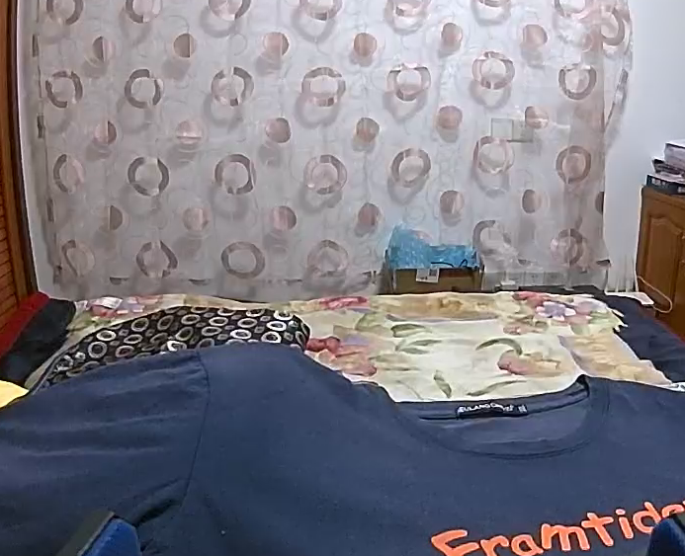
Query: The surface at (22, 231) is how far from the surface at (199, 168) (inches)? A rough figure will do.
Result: 38in.
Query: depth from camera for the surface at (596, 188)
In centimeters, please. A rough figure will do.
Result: 221cm.
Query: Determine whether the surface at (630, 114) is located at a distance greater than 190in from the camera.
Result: No.
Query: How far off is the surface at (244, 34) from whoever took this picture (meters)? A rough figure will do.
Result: 2.05m.
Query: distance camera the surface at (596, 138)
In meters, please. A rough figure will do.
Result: 2.16m.
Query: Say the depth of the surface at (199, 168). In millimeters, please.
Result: 2161mm.
